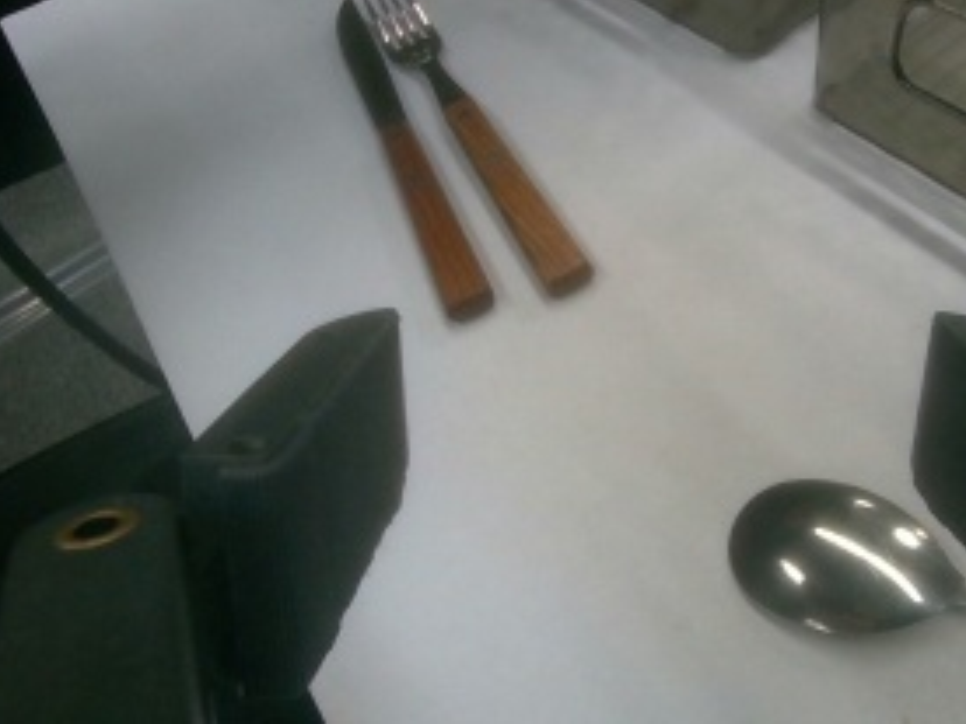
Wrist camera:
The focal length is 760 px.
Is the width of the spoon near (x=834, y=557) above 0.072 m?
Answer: No.
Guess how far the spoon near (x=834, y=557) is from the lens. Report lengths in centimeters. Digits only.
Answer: 18.5
